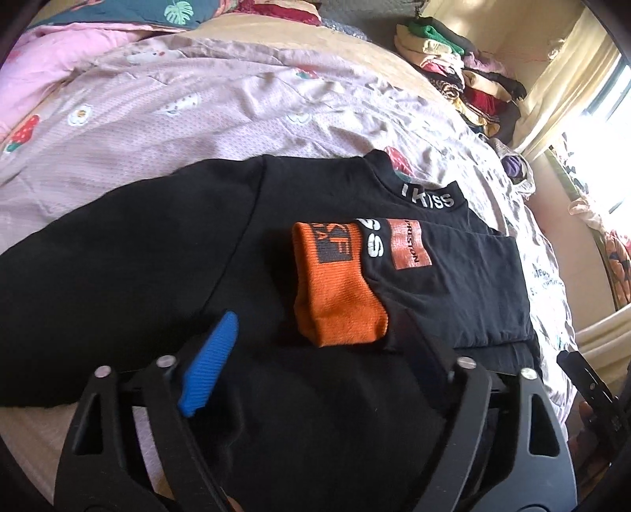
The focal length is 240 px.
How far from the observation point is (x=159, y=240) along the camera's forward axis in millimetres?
130

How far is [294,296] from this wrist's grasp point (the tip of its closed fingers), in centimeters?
2.4

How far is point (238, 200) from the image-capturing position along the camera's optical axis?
0.16 m

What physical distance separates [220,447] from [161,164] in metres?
0.21

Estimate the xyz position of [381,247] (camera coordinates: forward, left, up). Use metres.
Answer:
(0.184, -0.051, 0.003)

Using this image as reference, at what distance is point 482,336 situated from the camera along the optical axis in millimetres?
190

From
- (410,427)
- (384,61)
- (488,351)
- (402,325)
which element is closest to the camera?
(402,325)

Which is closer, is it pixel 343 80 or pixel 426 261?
pixel 426 261

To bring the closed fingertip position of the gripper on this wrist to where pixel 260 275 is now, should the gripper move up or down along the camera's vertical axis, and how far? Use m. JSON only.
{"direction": "up", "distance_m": 0.020}

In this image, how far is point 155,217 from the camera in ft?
0.44

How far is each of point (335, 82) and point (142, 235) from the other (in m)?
0.42

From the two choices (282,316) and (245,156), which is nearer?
(282,316)

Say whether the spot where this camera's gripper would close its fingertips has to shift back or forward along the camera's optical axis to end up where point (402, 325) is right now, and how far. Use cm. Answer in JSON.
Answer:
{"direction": "back", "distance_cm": 2.7}

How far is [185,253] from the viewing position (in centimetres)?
13.2

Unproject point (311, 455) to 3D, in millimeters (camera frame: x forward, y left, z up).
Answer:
(101, 2, -116)

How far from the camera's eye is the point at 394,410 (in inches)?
5.18

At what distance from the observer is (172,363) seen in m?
0.07

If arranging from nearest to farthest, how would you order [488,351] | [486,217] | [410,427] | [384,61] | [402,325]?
[402,325] → [410,427] → [488,351] → [486,217] → [384,61]

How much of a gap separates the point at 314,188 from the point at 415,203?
0.12 m

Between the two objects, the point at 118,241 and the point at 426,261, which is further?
the point at 426,261

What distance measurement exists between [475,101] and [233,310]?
5.959 ft

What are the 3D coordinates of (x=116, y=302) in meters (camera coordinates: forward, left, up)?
(0.102, 0.113, -0.029)

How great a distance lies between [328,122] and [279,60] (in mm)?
205

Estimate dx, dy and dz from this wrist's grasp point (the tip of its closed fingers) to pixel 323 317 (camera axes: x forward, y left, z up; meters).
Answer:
(0.007, -0.005, -0.004)

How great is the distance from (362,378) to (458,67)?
174.0 centimetres

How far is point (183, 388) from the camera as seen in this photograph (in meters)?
0.06

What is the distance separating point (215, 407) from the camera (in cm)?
10.1
